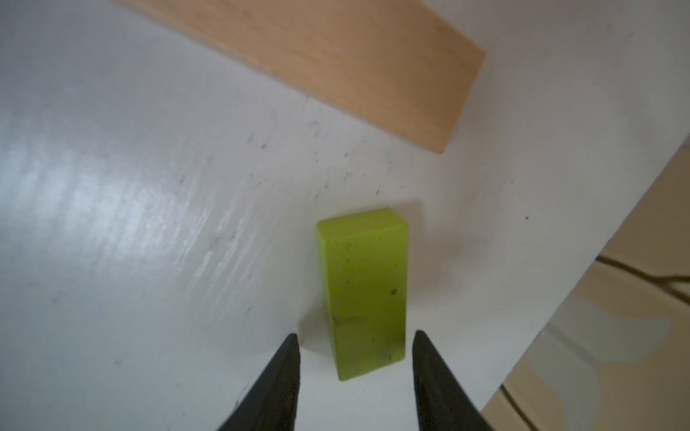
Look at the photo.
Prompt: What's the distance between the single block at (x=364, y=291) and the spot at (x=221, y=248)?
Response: 5.0 cm

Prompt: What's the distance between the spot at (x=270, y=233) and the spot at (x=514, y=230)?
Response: 12.2 cm

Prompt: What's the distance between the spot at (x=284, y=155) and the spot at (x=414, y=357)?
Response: 8.1 cm

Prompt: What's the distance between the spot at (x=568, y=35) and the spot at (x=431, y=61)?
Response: 7.4 cm

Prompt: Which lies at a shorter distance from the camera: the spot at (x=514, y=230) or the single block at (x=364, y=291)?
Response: The single block at (x=364, y=291) sits closer.

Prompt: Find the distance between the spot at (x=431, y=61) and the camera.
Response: 7.1 cm.

